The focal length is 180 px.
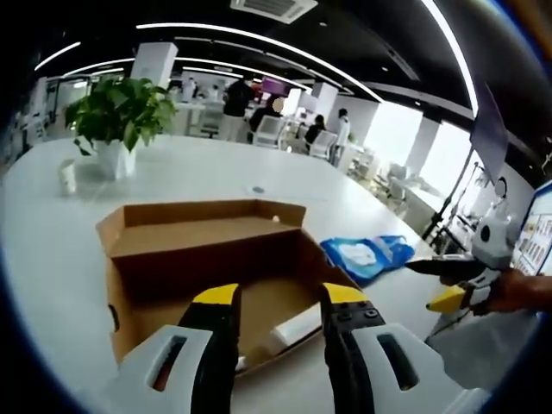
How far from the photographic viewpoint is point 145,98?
32.0 cm

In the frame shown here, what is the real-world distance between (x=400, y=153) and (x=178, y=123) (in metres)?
5.36

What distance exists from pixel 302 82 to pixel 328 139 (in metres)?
4.41

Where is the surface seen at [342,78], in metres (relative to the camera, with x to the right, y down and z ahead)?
(1.973, -4.159, 4.675)

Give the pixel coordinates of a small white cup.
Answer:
(67, 177)

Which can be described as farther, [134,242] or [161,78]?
[161,78]

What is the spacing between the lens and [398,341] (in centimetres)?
4.4

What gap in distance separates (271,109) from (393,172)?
10.199 feet

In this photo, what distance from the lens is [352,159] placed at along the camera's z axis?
4.07 metres

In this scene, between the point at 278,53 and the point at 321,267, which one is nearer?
the point at 321,267

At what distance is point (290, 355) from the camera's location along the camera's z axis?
18.8 centimetres

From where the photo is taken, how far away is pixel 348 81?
4.78 m

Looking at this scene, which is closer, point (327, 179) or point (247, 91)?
point (327, 179)

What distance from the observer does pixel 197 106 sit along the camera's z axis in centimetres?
256.2

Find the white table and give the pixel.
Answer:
(52,233)

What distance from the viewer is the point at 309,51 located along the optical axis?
3.56 meters

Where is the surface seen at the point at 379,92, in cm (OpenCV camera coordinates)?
(322.3, -375.2, 454.7)

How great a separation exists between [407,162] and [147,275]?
5.45 m

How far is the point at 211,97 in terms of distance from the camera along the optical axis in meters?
4.68

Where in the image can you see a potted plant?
(121, 121)
